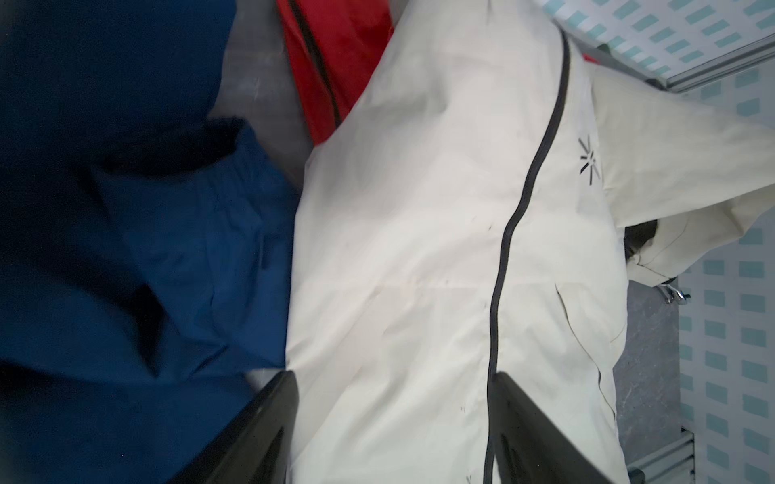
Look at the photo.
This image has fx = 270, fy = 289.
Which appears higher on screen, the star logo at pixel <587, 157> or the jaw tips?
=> the star logo at pixel <587, 157>
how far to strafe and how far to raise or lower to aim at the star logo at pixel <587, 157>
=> 202 mm right, 30 mm up
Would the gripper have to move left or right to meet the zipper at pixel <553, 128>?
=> right
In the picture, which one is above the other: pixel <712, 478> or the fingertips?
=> the fingertips
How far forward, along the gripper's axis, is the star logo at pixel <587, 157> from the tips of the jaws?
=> 219 mm
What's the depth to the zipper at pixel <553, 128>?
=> 237 mm
